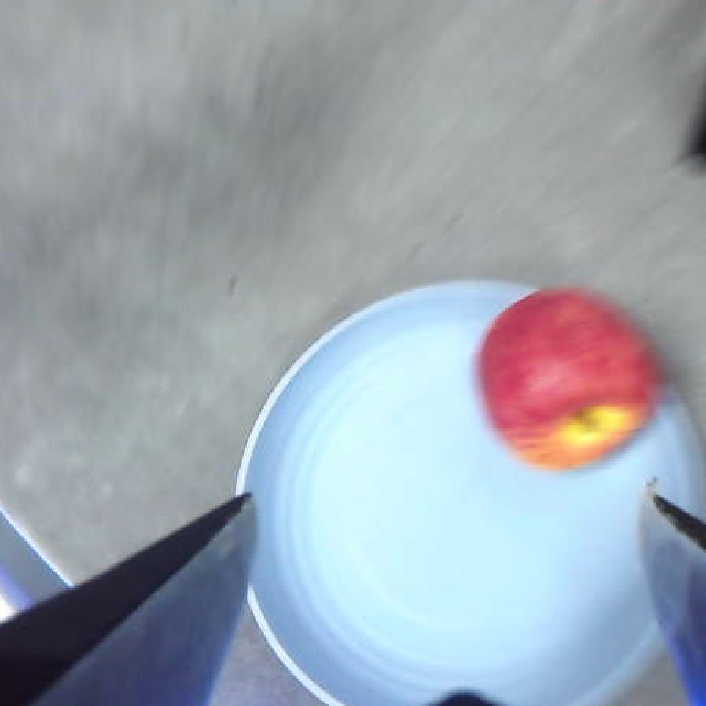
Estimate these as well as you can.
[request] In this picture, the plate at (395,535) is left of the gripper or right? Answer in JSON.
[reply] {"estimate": "left"}
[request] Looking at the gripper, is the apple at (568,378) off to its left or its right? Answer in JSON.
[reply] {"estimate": "right"}
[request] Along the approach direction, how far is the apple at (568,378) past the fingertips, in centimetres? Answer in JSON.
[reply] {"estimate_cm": 12.6}
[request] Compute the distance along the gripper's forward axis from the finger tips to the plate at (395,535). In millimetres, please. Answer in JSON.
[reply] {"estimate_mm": 160}
